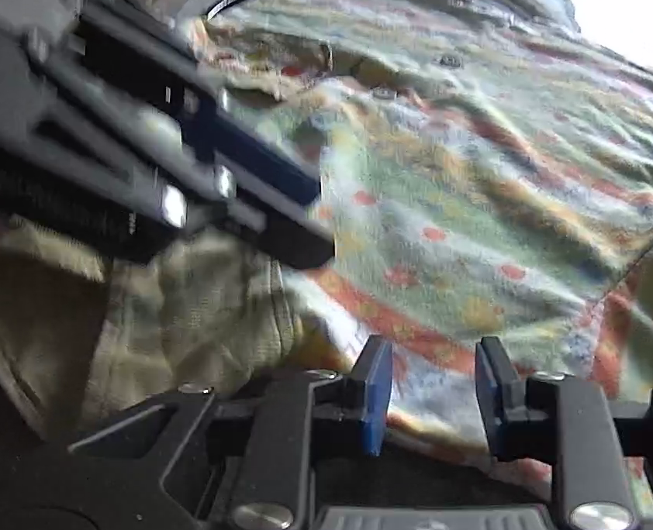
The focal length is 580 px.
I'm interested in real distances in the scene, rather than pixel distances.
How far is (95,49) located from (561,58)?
11.66 inches

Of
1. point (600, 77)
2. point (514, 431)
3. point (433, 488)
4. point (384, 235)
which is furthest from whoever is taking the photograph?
point (600, 77)

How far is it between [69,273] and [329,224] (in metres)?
0.101

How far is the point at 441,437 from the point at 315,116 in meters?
0.161

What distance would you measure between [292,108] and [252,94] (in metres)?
0.034

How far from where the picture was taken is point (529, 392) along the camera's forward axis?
97mm

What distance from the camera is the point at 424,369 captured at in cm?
18.0

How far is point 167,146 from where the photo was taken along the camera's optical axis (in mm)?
140

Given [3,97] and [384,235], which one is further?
[384,235]

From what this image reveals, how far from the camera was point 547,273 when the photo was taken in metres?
0.205

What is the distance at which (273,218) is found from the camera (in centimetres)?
17.2

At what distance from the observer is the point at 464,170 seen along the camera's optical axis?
25.0 cm

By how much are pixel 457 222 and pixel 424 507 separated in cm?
11.7

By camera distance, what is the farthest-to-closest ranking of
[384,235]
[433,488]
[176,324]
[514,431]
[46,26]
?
1. [384,235]
2. [176,324]
3. [433,488]
4. [46,26]
5. [514,431]

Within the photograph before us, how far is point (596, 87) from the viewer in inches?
12.24

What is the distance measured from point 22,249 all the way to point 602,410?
17.9 centimetres

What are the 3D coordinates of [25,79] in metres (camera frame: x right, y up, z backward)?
(-0.070, 0.039, -0.114)

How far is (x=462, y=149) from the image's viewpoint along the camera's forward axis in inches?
10.28

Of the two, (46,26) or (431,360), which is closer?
(46,26)

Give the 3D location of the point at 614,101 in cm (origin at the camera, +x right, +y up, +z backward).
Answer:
(16.9, 9.6, -30.1)

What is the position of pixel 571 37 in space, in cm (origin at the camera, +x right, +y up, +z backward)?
(17.1, 16.2, -36.1)

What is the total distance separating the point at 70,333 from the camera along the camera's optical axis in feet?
0.596

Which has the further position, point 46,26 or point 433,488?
point 433,488
